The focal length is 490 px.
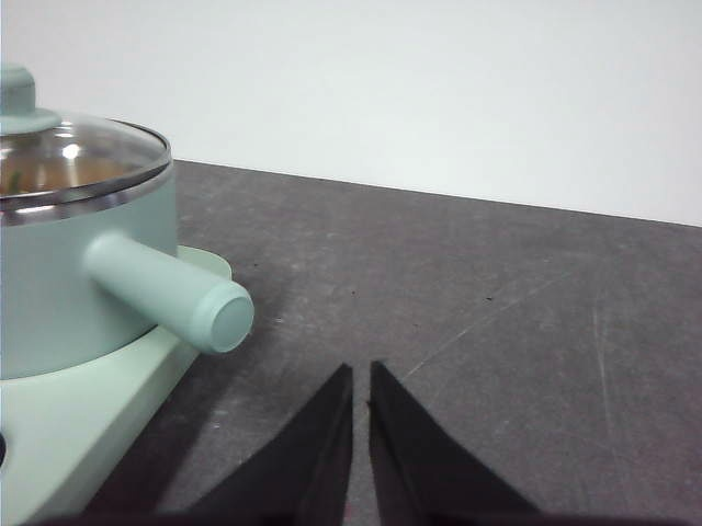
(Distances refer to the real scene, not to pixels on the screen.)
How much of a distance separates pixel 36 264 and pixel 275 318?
0.672 feet

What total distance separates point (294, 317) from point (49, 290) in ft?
0.67

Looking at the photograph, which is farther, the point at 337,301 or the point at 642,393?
the point at 337,301

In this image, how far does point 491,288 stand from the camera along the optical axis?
482 mm

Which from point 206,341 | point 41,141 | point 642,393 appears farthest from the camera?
point 642,393

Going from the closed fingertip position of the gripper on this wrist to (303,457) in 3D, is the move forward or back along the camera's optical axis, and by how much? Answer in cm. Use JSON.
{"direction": "back", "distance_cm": 4.4}

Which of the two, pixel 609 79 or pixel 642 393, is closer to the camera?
pixel 642 393

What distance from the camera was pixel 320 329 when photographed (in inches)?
15.58

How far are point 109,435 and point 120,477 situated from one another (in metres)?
0.05

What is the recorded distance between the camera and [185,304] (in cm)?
19.9

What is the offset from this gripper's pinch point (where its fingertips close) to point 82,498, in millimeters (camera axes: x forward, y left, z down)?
(87, 118, 71)

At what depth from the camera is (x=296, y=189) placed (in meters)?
0.69

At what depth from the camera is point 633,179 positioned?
68.6 cm

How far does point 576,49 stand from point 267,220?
0.44 m

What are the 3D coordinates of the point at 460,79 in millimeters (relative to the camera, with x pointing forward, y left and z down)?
(662, -134, -243)

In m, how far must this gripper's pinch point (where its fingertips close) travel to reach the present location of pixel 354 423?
0.20

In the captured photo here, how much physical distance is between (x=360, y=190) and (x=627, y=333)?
0.40 meters

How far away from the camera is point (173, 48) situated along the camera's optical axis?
69.7 centimetres

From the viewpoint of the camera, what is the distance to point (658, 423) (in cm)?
33.3

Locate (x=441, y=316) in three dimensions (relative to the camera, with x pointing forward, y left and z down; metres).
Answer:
(0.430, -0.071, 0.048)

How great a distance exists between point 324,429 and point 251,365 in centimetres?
27.4

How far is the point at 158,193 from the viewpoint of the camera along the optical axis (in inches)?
10.35

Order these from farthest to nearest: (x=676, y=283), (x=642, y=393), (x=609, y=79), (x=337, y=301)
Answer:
(x=609, y=79), (x=676, y=283), (x=337, y=301), (x=642, y=393)

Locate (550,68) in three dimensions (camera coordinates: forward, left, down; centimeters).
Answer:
(64.1, -24.5, -24.9)

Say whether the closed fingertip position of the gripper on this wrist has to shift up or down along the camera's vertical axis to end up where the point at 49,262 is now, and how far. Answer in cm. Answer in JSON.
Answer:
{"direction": "up", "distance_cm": 2.9}

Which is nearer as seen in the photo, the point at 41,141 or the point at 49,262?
the point at 49,262

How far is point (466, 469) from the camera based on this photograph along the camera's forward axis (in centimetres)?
7.5
